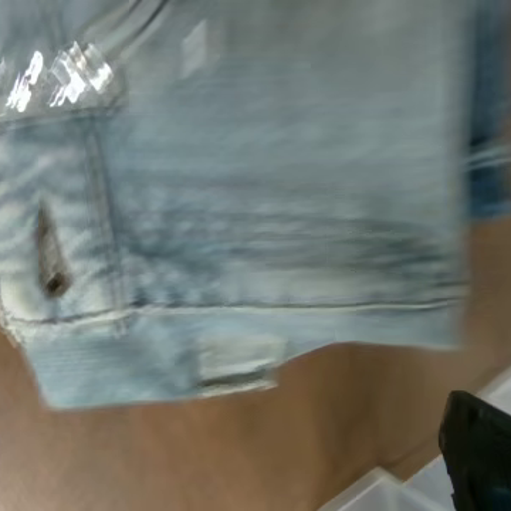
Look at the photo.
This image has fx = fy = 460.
Distance from the claw tips to the blue garment near [234, 203] is estimated at 3.3in.
